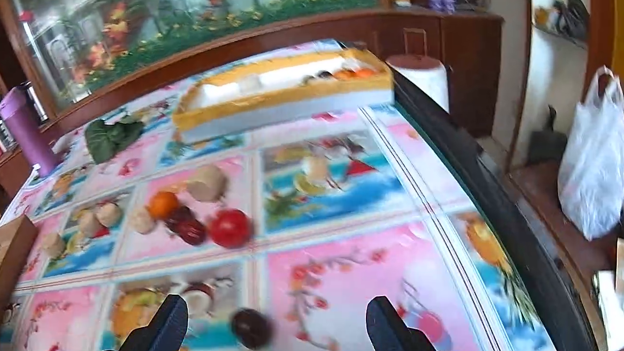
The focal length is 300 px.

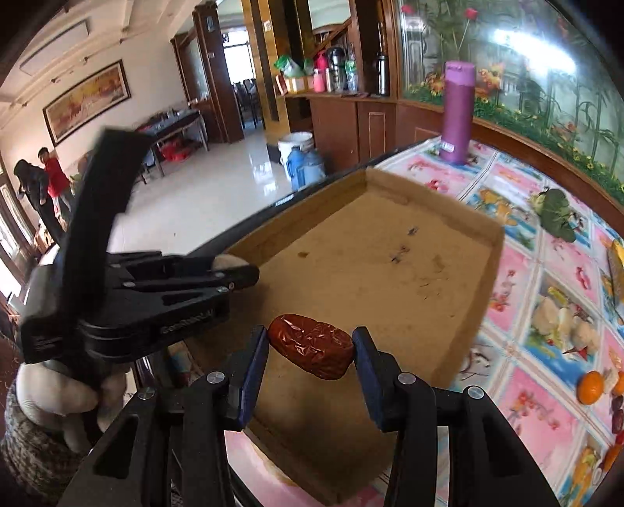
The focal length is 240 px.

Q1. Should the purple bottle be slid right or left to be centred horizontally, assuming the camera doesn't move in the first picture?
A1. right

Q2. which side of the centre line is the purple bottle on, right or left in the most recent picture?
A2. right

